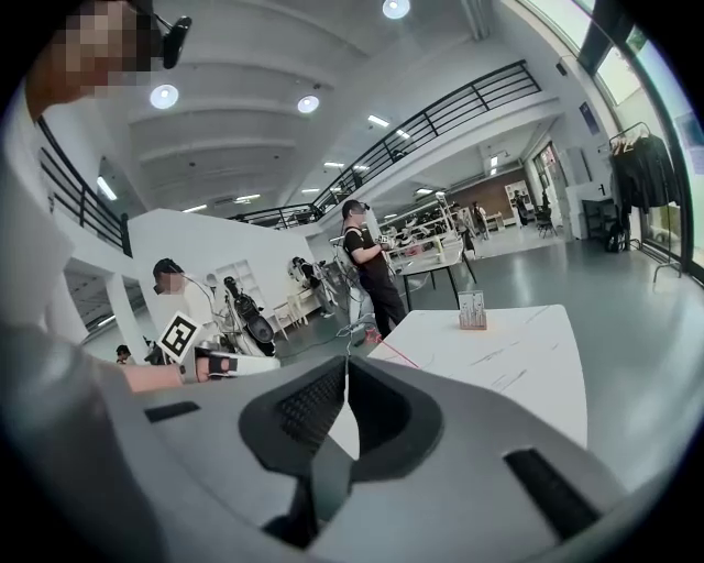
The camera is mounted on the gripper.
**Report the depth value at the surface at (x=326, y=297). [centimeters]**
380.5 cm

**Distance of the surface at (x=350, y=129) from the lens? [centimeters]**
441.2 cm

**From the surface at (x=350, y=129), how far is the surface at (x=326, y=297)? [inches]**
214.6 in

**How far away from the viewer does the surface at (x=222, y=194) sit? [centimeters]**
522.5 cm

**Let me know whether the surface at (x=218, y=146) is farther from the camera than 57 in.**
Yes

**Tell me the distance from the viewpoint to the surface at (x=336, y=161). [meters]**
5.490 m

